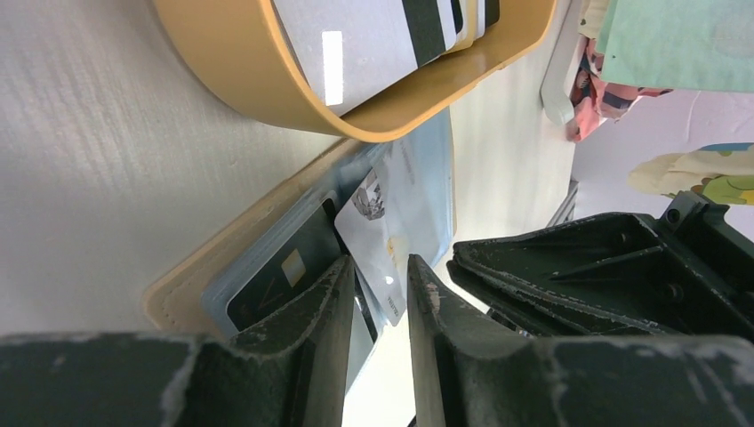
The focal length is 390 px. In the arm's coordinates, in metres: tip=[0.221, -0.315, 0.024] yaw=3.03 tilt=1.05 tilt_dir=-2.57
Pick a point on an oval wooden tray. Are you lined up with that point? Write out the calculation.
Oval wooden tray: at (226, 36)
Spot straight below the gripper: (339, 251)
Offset right in the picture ~ -0.065 m
Offset up in the picture ~ 0.073 m
Picture right, in the arm's axes = (cos(yaw), sin(yaw)) = (cos(3.03), sin(3.03)) = (-0.994, 0.111)
Picture up, in the arm's axes = (-sin(yaw), cos(yaw)) = (-0.111, -0.994)
Move = offset right * picture right + offset up * picture up = -0.065 * (-0.994, 0.111) + 0.073 * (-0.111, -0.994) = (0.057, -0.080) m
Target = tip + move = (0.221, -0.315) + (0.057, -0.080) = (0.278, -0.395) m
Distance to move = sqrt(0.057**2 + (-0.080)**2) = 0.098 m
Lined up (within 0.02 m)? 0.098 >= 0.02, so no
